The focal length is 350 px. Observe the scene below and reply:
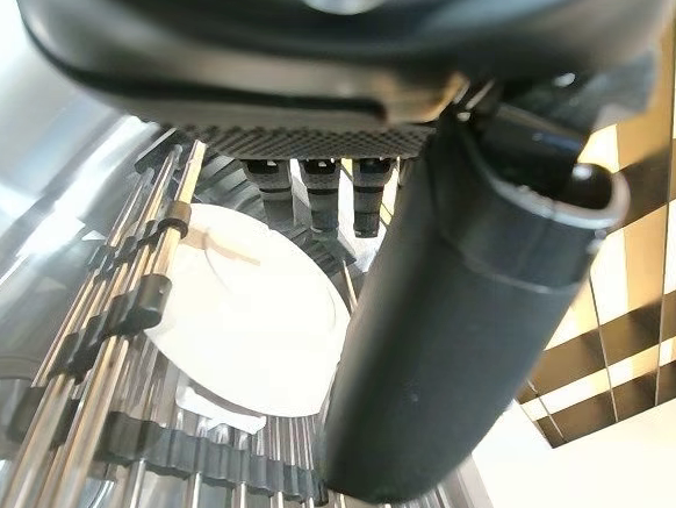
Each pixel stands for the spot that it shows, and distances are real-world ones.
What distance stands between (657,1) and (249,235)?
0.299 meters

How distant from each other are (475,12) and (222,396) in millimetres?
240

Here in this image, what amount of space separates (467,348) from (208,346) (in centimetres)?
21.5

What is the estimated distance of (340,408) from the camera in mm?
78

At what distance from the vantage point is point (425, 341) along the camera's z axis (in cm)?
5.9

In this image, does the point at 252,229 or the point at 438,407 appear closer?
the point at 438,407

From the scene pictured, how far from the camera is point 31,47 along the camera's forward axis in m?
0.260

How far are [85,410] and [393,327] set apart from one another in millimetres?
150

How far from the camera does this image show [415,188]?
60 mm

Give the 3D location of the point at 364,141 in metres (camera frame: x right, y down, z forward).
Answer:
(0.005, -0.022, 0.070)

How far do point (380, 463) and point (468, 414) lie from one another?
2.5 centimetres

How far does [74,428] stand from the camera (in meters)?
0.140

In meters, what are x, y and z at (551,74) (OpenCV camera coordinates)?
(0.028, -0.023, 0.046)

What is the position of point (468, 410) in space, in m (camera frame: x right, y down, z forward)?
(0.024, 0.030, 0.064)

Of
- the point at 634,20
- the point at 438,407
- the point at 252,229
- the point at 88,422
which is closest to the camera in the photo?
the point at 634,20

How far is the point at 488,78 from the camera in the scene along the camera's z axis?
0.047 metres

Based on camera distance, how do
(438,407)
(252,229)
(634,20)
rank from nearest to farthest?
1. (634,20)
2. (438,407)
3. (252,229)

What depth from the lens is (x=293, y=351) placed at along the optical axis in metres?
0.288

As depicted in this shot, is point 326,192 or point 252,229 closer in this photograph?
point 326,192

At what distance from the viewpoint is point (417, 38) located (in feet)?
0.142

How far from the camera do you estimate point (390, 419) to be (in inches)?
2.71

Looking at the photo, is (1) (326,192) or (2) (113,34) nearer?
(2) (113,34)

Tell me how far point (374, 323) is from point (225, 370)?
20.0 centimetres
